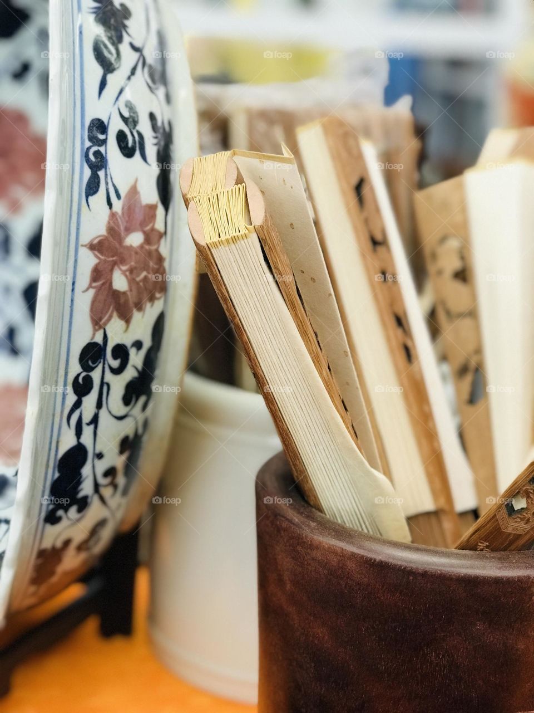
Give me the width of the carved wooden fan stick at pixel column 380, row 325, please. Answer in centimetres. Just the number.
Answer:
2.5
Guess the length of the white ceramic cup at pixel column 209, row 538. Answer in centimetres. Just the number.
Answer:
15.4
how far away is the white ceramic cup at pixel column 209, row 538 from the bamboo spine of fan at pixel column 290, row 372
Answer in centimetres. Just the number.
Answer:
16.8
Please work out how wide the bamboo spine of fan at pixel column 290, row 372 is. Answer in centimetres. Just the number.
Answer:
2.1
which one closer to camera, the carved wooden fan stick at pixel column 380, row 325 or the bamboo spine of fan at pixel column 290, row 372?
Answer:
bamboo spine of fan
Where along the depth axis is the white ceramic cup at pixel column 209, row 538, counting from the camera? Answer in centimetres. Just the number.
Answer:
52.8
